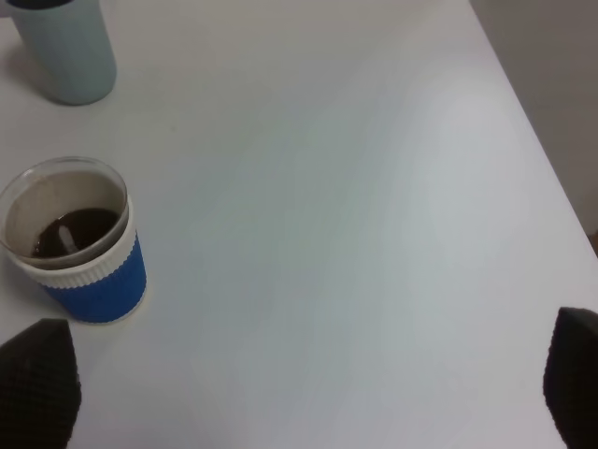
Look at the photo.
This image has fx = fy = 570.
Q1. Where along the depth axis is the spot at pixel 374,134, counting from the camera?
A1. About 20.0 inches

Q2. Guess how far the spot at pixel 25,404 is from the lens.
A2. About 3.8 inches

Q3. From where the camera sits, does the spot at pixel 236,391 lie nearer than the spot at pixel 439,137? Write 1 for yes and 0 for no.
A3. 1

Q4. does the camera sit more than 30 inches from the spot at pixel 146,244
Write 1 for yes and 0 for no.
A4. 0

Q5. So how far away from us is the spot at pixel 335,246 in this picture?
A5. About 16.8 inches

Q6. Compute the depth of the spot at pixel 449,208 in camera coordinates.
A6. About 18.1 inches

